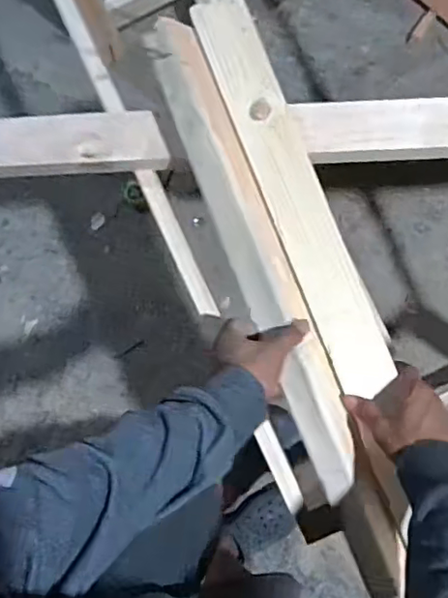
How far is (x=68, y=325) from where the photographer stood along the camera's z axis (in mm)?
1498

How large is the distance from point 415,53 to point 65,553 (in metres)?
1.483

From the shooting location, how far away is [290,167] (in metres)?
0.667

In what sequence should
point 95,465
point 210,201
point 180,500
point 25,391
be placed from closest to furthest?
point 95,465, point 180,500, point 210,201, point 25,391

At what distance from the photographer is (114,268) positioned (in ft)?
4.891

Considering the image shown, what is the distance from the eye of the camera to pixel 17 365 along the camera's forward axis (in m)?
1.485

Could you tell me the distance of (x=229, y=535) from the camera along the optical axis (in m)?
1.259

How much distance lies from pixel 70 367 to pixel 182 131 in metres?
0.958

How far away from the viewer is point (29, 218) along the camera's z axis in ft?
5.201

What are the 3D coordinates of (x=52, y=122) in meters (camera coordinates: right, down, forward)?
(-0.208, -0.213, 0.762)

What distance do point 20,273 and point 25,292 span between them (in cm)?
5.1

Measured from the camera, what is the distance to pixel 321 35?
1554 mm

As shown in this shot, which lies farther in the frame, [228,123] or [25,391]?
[25,391]

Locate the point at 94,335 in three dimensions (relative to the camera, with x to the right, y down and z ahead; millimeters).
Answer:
(-322, 96, 1494)

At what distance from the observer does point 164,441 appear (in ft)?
1.470

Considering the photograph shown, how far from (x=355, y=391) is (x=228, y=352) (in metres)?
0.161

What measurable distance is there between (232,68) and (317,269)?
24.6 cm

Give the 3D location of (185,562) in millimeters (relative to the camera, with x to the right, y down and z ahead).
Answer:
(-47, 325, 701)

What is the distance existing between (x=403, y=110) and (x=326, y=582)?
1.053m

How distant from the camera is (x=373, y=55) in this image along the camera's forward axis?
1527 mm

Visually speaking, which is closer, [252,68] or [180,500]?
[180,500]

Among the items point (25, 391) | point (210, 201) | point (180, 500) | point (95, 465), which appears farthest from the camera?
point (25, 391)

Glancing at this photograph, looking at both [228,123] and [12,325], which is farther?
[12,325]
